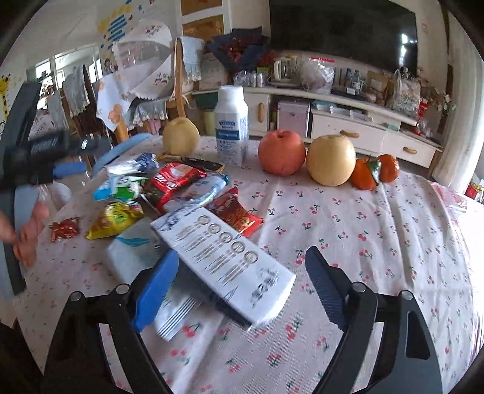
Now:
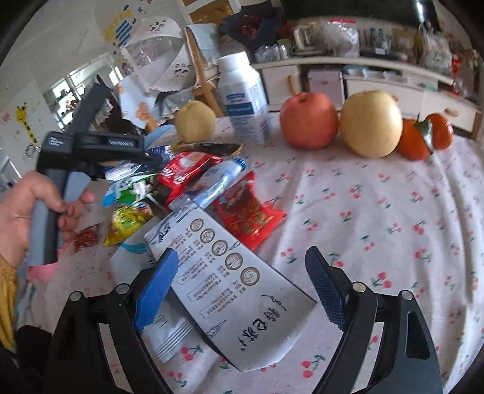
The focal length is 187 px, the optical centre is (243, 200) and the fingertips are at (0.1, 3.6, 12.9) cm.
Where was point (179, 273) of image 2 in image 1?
[191, 255]
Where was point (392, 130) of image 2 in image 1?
[346, 166]
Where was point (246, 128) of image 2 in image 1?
[229, 151]
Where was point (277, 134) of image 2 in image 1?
[253, 160]
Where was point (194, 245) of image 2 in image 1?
[204, 234]
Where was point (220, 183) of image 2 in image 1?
[211, 193]
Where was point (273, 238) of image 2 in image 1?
[254, 237]
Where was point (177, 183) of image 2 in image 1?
[170, 189]
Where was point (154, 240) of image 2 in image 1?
[163, 228]
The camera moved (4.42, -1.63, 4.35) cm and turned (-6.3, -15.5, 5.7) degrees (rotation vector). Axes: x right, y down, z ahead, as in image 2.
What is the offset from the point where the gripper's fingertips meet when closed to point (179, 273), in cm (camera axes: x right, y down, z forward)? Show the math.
Match in image 1: (191, 255)
Lens distortion: large, but it has little effect on this depth
Corrected for the turn = (191, 255) rotated by (6.3, 15.5, -5.7) degrees = (248, 234)
Parallax in x = 248 - 179 = 69 px
Pixels from centre = 248 - 243 = 5 px
Depth = (focal length * move right - pixels from centre * move ahead) / parallax = (187 * 4.42 - 5 * 4.35) / 69 = (826.54 - 21.75) / 69 = 804.79 / 69 = 11.7 cm
Right of the camera: about -4.5 cm
Down from the camera: about 5.1 cm
Offset = (right, down, depth) - fingertips = (-4.5, 5.1, 11.7) - (0.1, 3.6, 12.9) = (-4.6, 1.5, -1.2) cm
If I closed now, would that point be between the fingertips? maybe
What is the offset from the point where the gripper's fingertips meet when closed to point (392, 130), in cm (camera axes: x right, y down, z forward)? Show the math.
Match in image 1: (346, 166)
Lens distortion: too large to triangulate
Depth: about 13.5 cm
Right of the camera: about 15.2 cm
Down from the camera: about -7.2 cm
Offset = (right, down, depth) - fingertips = (15.2, -7.2, 13.5) - (0.1, 3.6, 12.9) = (15.1, -10.8, 0.6) cm
If I closed now, would that point be between the fingertips? no
